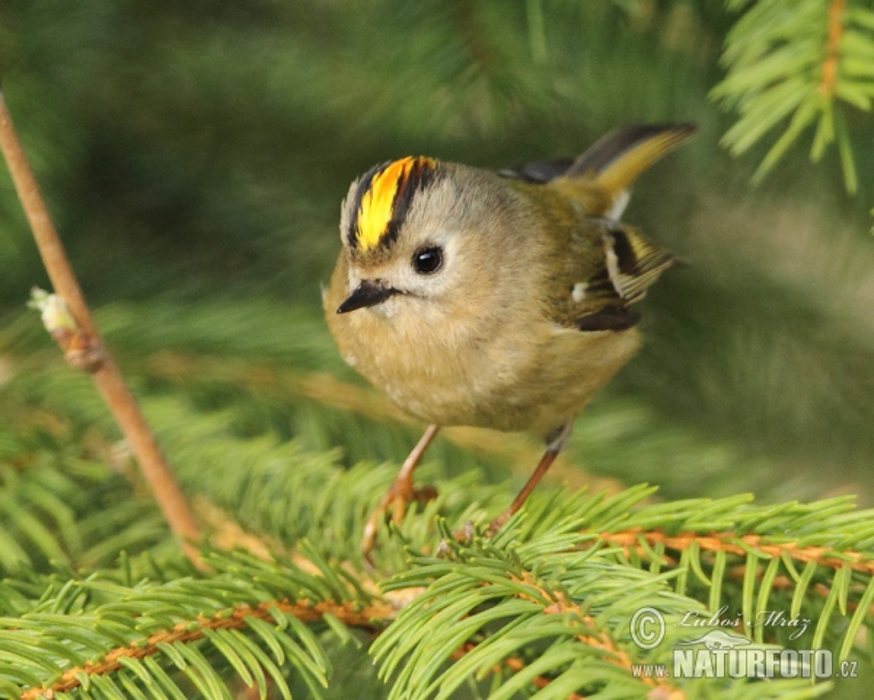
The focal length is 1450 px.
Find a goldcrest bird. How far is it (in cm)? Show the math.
Pixel: (494, 290)
Endpoints: (378, 387), (692, 130)
Span in pixels = √((692 - 378)² + (387 - 130)²) = 406 px
Physical span ≈ 6.8 cm
Depth = focal length × physical span / span in pixels = 1450 × 6.8 / 406 = 24.3 cm
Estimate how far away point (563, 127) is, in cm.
30.1
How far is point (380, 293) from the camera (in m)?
0.233
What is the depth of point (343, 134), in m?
0.291
